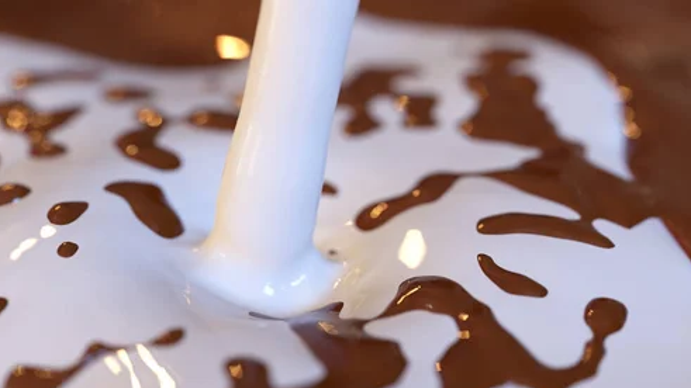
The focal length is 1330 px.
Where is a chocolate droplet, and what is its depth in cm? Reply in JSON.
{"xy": [149, 207], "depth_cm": 23.2}
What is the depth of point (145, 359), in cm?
19.8
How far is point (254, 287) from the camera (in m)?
0.22
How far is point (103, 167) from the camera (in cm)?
23.9
